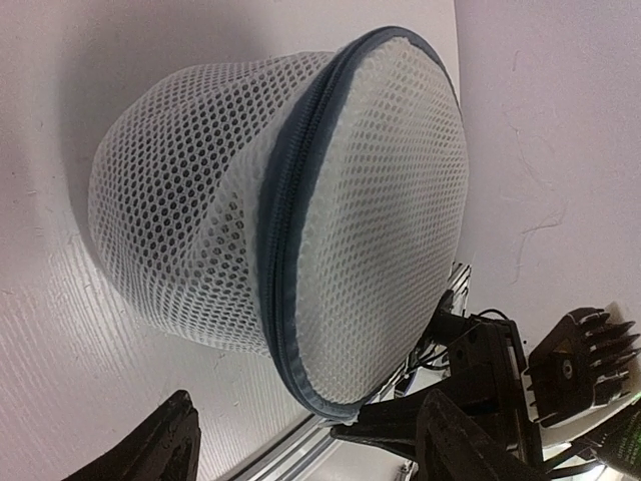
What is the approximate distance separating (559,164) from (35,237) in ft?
2.442

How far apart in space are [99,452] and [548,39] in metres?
0.843

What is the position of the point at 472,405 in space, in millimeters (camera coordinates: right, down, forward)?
(77, 82, 139)

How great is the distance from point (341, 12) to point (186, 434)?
34.7 centimetres

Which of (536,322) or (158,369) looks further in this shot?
(536,322)

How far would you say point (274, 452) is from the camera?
313mm

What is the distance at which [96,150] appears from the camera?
15.6 centimetres

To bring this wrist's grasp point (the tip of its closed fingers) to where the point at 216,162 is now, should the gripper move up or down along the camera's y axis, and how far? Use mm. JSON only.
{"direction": "up", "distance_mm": 76}

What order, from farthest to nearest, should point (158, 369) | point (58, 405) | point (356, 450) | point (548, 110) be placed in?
point (548, 110) → point (356, 450) → point (158, 369) → point (58, 405)

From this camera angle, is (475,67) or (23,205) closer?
(23,205)

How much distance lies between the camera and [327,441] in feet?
1.272

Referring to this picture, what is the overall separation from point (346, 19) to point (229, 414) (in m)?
0.384

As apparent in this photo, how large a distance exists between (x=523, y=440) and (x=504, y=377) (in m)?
0.036

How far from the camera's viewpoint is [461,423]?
71 mm

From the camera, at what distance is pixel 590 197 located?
0.504m

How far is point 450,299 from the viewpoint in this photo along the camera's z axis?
25.78 inches

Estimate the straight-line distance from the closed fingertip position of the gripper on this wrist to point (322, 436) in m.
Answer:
0.344

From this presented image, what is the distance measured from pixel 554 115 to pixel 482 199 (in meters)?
0.235

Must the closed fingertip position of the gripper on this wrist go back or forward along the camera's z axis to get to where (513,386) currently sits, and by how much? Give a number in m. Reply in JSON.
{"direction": "forward", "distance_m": 0.047}

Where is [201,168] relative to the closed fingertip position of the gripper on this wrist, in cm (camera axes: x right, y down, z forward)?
(-3.5, -7.4, 1.4)

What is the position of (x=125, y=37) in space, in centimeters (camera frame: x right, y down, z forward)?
(-10.6, -11.2, 15.1)

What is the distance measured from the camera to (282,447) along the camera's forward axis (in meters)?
0.321

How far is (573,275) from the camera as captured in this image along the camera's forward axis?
55.9 cm

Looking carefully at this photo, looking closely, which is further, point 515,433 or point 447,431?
point 515,433

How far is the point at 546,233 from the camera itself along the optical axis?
1.911 feet

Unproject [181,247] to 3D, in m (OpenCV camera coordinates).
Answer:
(-0.043, 0.004, 0.107)

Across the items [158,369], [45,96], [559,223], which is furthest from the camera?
[559,223]
